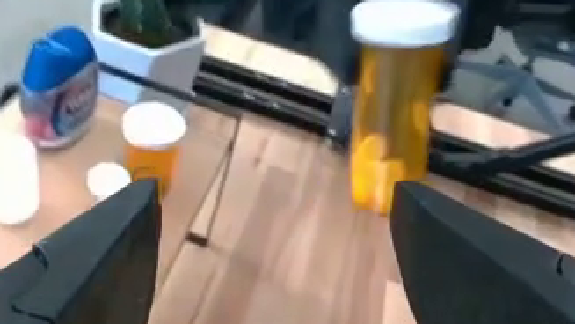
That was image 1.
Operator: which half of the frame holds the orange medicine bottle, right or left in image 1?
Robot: Right.
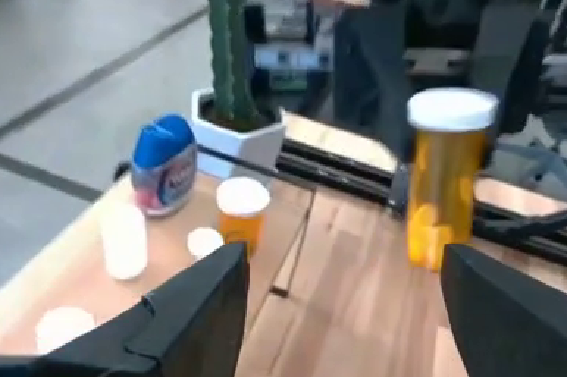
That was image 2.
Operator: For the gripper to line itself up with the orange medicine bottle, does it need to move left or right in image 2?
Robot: Right.
